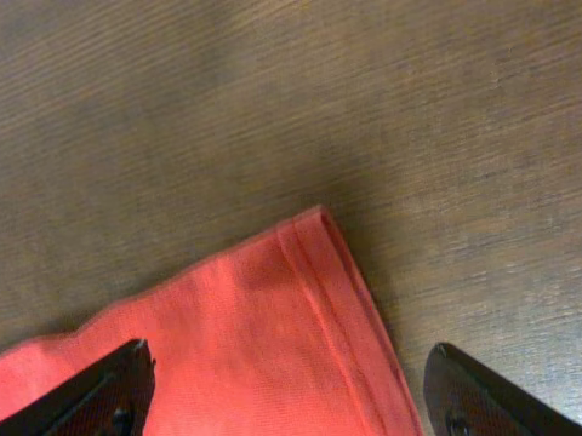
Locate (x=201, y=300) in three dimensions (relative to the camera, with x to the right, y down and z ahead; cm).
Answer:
(-3.0, 2.8, 13.1)

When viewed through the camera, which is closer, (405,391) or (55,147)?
(405,391)

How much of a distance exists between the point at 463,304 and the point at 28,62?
179mm

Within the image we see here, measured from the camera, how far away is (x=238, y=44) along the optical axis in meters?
0.133

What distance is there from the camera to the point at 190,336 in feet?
0.430

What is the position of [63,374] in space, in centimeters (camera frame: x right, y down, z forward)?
(-8.2, 5.7, 14.1)

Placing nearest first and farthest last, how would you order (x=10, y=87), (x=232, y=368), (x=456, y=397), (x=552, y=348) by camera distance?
(x=456, y=397)
(x=552, y=348)
(x=232, y=368)
(x=10, y=87)

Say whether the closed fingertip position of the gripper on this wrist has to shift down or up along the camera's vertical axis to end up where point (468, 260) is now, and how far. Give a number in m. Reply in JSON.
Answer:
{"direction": "up", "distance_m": 0.022}

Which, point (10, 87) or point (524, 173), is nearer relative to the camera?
point (524, 173)

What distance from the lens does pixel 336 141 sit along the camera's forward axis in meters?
0.124

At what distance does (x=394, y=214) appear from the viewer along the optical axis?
0.389 ft

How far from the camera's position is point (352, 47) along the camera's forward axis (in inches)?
4.90

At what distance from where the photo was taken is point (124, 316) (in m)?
0.136

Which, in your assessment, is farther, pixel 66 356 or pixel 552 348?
pixel 66 356

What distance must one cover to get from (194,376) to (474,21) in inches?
5.60

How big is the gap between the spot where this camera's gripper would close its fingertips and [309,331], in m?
0.028

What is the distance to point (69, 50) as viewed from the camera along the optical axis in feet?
0.485

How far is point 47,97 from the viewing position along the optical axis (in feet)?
0.487

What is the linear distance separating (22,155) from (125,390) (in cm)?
11.5

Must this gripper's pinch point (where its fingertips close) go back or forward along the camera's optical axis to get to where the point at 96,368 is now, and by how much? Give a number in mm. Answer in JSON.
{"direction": "back", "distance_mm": 21}

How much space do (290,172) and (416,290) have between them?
53 millimetres

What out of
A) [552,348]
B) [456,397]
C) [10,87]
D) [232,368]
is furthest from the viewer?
[10,87]

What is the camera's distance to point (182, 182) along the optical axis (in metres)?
0.134

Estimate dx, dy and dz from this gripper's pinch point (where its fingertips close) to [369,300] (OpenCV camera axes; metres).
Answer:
(0.024, -0.009, 0.024)

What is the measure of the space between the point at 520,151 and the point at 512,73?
23mm

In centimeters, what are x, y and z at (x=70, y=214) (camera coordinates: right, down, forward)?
(-8.1, -0.1, 14.3)

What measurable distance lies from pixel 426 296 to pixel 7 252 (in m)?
0.151
